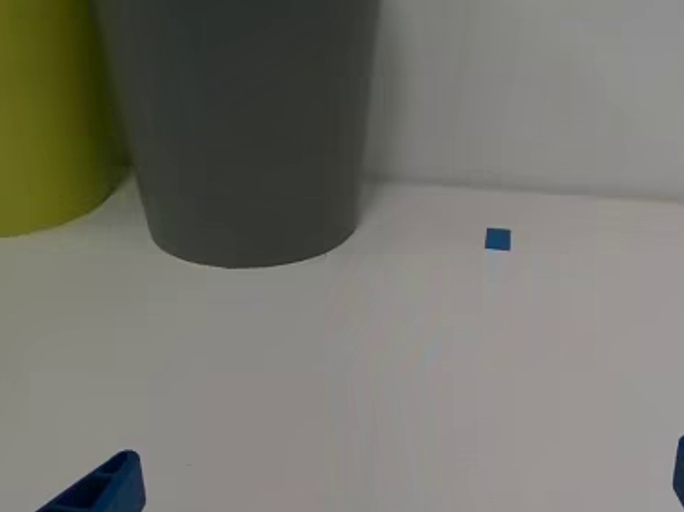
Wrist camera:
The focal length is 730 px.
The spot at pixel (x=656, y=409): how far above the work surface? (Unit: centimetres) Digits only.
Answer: 0.0
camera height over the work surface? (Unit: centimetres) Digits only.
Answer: 23.0
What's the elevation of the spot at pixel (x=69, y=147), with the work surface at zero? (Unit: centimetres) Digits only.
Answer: 5.7
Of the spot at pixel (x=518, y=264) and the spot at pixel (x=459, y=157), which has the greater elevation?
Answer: spot at pixel (x=459, y=157)
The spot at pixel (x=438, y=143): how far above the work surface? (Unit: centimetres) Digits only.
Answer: 3.8
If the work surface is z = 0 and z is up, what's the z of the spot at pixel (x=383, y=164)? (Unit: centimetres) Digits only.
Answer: 1.6
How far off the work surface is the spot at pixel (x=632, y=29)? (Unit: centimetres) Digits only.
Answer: 14.4
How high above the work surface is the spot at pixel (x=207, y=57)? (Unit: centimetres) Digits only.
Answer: 14.4
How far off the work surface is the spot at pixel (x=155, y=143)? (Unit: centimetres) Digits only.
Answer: 8.5
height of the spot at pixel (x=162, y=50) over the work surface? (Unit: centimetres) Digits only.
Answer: 14.6
